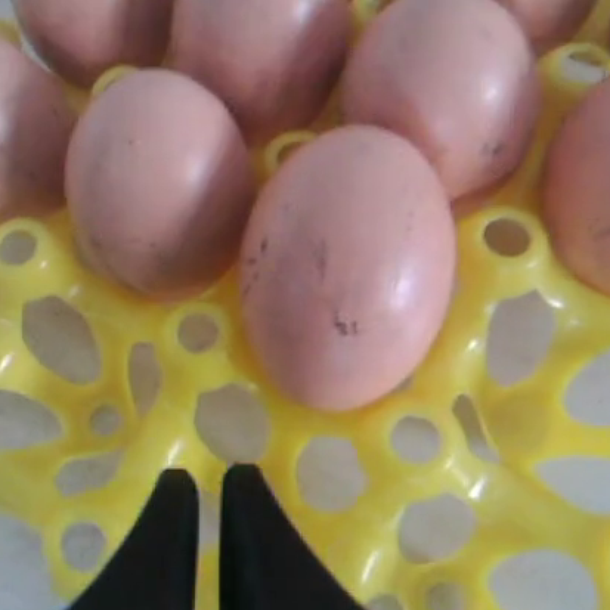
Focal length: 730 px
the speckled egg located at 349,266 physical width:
42 millimeters
